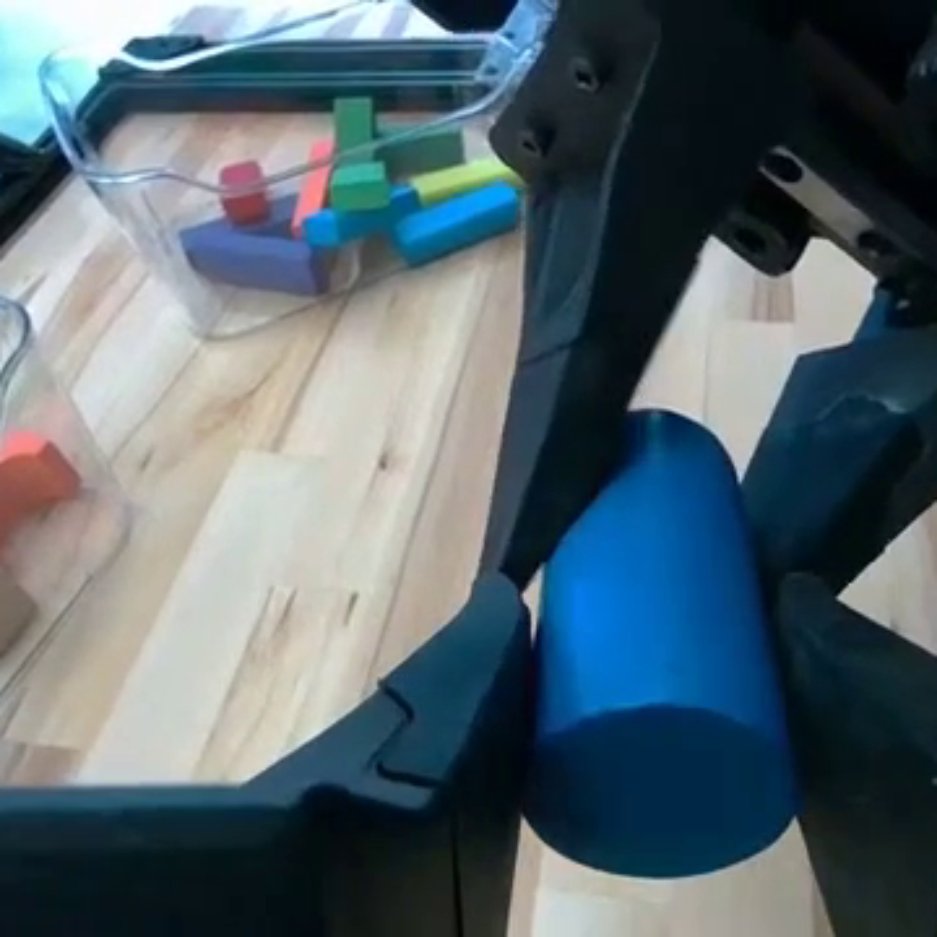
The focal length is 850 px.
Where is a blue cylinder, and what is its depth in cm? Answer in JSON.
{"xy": [654, 649], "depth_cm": 8.8}
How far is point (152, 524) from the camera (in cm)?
38.1
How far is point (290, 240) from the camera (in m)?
0.462
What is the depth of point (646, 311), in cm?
11.3
